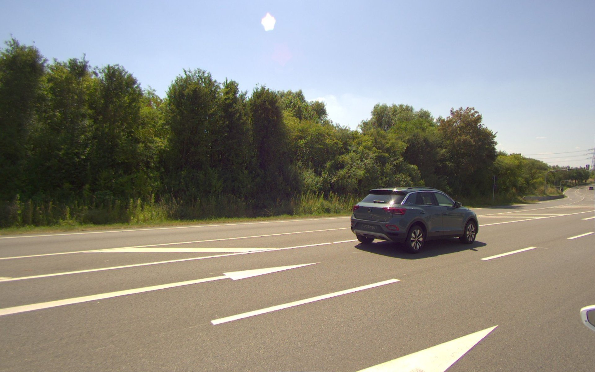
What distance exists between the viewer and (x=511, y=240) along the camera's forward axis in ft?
29.7

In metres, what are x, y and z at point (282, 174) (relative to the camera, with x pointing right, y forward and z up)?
(-1.16, 20.51, 0.92)

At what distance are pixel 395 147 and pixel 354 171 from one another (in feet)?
32.3

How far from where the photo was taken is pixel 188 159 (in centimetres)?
1759

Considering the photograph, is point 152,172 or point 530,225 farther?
point 152,172

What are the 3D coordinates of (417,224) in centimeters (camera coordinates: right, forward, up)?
(289, 746, -84)

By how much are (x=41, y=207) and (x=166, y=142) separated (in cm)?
602

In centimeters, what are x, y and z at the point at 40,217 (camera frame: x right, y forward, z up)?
(-985, 1160, -106)

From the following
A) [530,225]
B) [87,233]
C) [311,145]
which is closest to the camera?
[87,233]

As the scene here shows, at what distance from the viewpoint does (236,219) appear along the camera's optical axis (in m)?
13.8

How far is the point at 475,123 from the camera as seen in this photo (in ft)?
113

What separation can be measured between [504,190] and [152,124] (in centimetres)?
4835

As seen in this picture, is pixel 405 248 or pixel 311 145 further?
pixel 311 145

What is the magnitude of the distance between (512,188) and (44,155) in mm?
60125

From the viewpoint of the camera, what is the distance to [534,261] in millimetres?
6536

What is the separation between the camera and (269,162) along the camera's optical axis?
20.2 m

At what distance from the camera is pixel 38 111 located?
14.5 meters

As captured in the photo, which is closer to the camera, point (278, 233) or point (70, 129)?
point (278, 233)

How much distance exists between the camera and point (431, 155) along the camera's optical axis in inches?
1247

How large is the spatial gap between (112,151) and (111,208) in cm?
307

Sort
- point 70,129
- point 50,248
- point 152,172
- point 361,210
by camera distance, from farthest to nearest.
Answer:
1. point 152,172
2. point 70,129
3. point 50,248
4. point 361,210

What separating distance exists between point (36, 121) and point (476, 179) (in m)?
42.7

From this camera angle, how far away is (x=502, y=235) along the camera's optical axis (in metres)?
10.1
